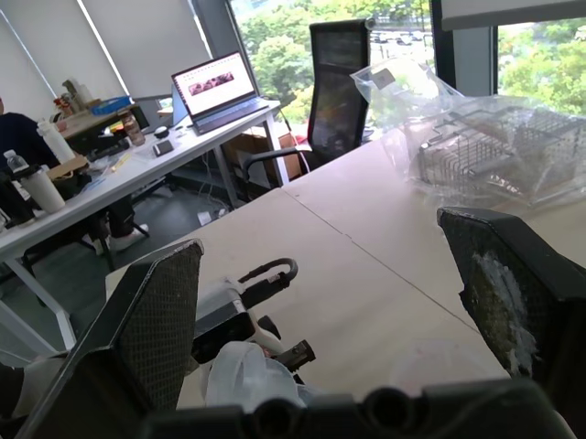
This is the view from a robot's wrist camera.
Question: Which sits further from the lens, the spot at (x=520, y=232) or the spot at (x=24, y=174)?
Answer: The spot at (x=24, y=174).

Question: Can you tell if the spot at (x=414, y=134) is closer to the camera than the spot at (x=45, y=132)?
Answer: Yes.

Question: I'd like the distance from the camera to the spot at (x=374, y=305). In cm, please.
Answer: 43.9 centimetres.

Question: Give the depth of the spot at (x=32, y=215) relative to the camera. In cm, please.
Answer: 124.6 centimetres.

Question: I'm checking: the spot at (x=231, y=121) further than 210 centimetres from the camera?
Answer: No.

Question: What is the distance between the spot at (x=414, y=134) and the spot at (x=374, y=305), measured point to point? In cm, please.
Answer: 31.4 centimetres.

Question: In the actual world, the spot at (x=24, y=174) is how far from the spot at (x=520, y=232)? In cm, please.
Answer: 144.3 centimetres.

